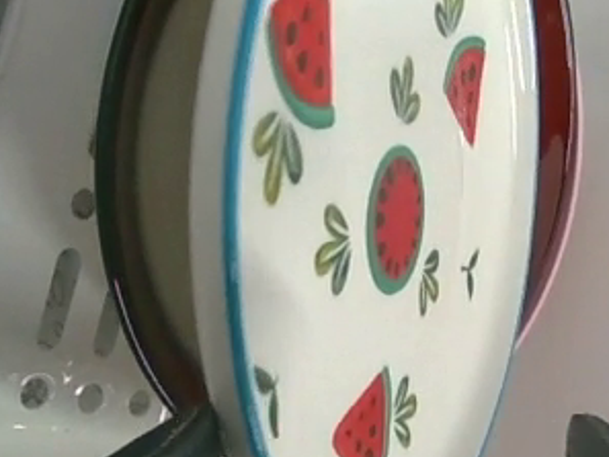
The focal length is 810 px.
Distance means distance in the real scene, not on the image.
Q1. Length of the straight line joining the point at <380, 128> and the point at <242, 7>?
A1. 6.6 cm

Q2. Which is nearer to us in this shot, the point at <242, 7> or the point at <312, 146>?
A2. The point at <242, 7>

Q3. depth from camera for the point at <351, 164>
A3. 18.7 cm

